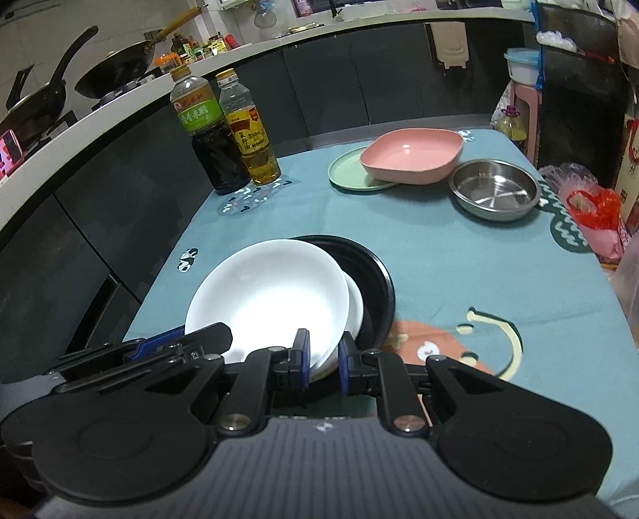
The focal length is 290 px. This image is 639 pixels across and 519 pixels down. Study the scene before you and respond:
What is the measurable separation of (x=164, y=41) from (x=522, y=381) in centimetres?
191.8

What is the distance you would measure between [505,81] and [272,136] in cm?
139.4

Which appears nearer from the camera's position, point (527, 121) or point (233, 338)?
point (233, 338)

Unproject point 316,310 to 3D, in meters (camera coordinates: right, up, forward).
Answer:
(-0.003, -0.024, 0.154)

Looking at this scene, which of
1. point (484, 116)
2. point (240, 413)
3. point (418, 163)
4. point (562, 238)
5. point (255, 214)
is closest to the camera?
point (240, 413)

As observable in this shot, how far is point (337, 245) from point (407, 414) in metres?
0.194

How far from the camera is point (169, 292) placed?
0.376 meters

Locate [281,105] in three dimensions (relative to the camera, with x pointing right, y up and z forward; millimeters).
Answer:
(-201, 803, 1335)

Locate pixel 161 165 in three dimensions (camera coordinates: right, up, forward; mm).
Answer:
(-362, 225, 574)

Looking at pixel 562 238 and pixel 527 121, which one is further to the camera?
pixel 527 121

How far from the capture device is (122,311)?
17.86 inches

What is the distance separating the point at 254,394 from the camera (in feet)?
0.227

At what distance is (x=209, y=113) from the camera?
0.430 meters

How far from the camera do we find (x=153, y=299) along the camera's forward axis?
0.379 metres

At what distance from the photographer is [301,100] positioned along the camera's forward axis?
1.605m

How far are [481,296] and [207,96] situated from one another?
1.610 ft

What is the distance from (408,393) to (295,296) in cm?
10.2

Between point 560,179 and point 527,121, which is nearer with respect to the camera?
point 560,179

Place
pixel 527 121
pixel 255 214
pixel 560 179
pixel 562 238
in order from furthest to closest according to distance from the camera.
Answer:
1. pixel 527 121
2. pixel 560 179
3. pixel 255 214
4. pixel 562 238

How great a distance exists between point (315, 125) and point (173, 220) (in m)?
1.378

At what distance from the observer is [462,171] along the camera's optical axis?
1.158ft

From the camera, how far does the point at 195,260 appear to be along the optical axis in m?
0.411

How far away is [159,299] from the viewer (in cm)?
37.3
